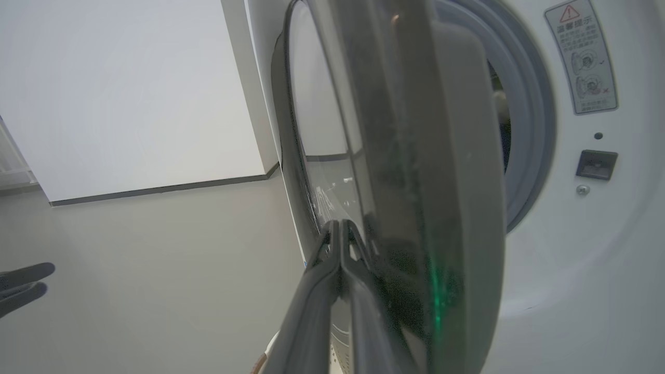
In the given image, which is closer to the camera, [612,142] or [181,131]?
[612,142]

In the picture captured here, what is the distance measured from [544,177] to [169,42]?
5.093ft

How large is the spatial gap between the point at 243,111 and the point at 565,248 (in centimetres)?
140.4

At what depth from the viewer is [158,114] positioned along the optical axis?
53.97 inches

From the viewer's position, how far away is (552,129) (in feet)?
0.63

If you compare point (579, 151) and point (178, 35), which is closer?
point (579, 151)

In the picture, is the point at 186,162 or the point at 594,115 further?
the point at 186,162

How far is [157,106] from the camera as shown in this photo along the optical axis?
1.35 meters

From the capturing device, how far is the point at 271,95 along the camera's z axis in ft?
1.35

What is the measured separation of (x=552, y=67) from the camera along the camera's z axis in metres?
0.18

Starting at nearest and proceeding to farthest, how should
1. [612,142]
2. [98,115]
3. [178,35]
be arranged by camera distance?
[612,142], [178,35], [98,115]

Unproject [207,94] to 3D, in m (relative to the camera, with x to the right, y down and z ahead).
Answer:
(-0.654, -0.489, 1.336)

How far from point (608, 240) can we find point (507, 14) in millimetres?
184

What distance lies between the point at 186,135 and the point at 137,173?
1.361 feet

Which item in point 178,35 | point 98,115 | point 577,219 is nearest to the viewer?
point 577,219

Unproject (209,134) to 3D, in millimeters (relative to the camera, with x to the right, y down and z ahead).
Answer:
(-687, -295, 1428)

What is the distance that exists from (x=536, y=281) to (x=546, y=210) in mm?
74

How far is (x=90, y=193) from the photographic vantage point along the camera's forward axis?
1536 mm

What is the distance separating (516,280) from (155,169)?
1.76 m

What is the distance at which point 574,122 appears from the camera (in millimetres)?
179

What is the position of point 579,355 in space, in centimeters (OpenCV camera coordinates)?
(22.3, 15.2, 21.6)

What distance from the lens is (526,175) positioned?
0.708 ft

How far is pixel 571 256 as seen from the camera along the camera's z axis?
207 millimetres
